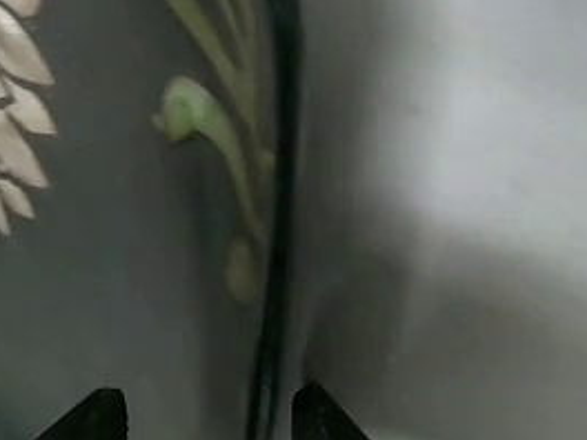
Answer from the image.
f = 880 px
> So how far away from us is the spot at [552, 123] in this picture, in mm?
About 96 mm
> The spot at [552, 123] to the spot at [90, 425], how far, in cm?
About 7.2 cm
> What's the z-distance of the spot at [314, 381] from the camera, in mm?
About 143 mm
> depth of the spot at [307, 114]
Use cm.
About 12.2 cm
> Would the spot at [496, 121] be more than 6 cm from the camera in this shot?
Yes
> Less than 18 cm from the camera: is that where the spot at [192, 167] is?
Yes
